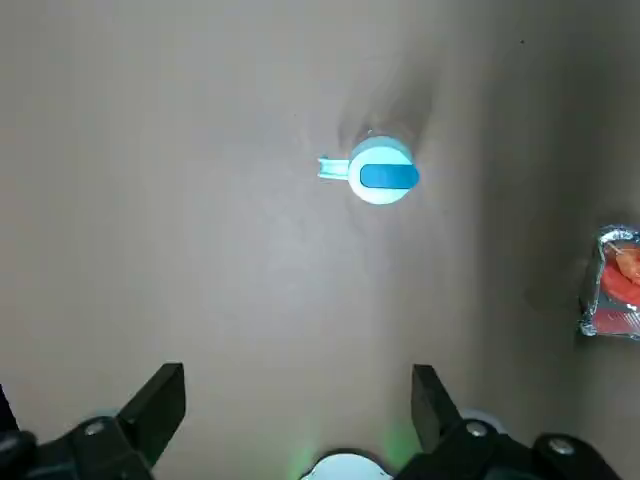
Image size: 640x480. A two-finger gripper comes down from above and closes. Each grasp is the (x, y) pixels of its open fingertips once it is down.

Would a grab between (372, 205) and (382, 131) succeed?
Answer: Yes

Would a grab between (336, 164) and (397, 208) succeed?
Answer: Yes

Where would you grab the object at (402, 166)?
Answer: [[339, 177], [424, 158]]

